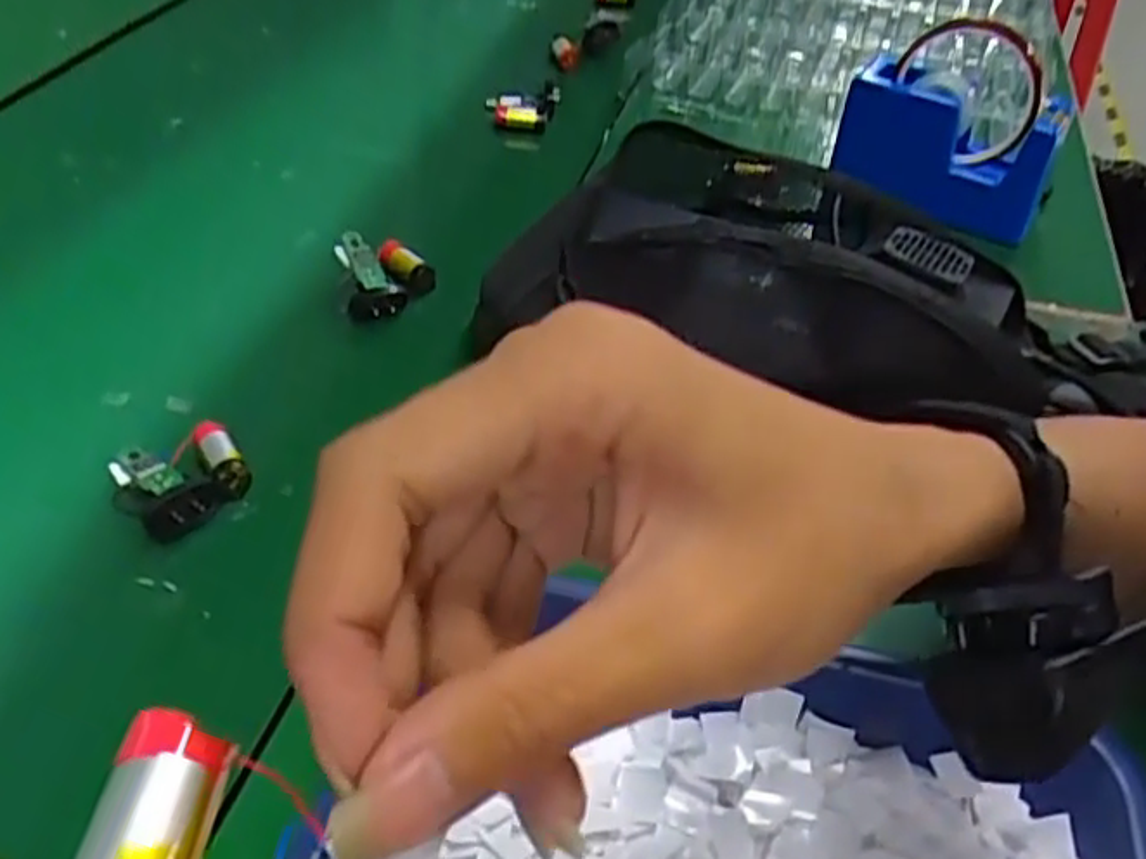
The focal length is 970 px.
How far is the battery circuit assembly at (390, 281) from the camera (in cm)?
54.0
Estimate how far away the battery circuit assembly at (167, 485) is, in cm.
42.3
